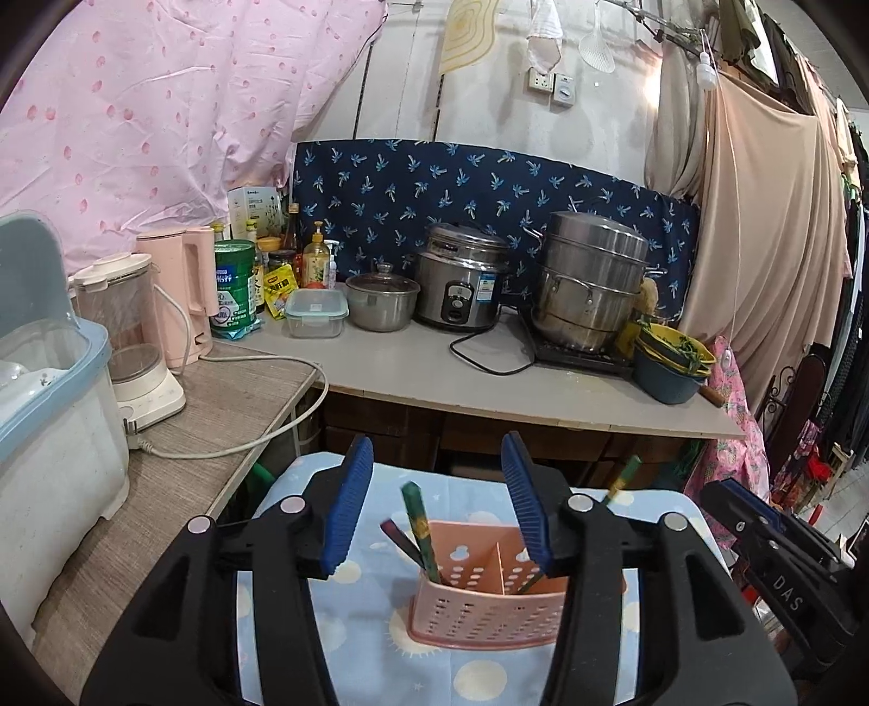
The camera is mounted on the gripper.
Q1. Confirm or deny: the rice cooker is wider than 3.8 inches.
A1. yes

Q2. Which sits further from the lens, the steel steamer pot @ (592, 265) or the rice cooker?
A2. Checking the rice cooker against the steel steamer pot @ (592, 265), the farther from the camera turns out to be the rice cooker.

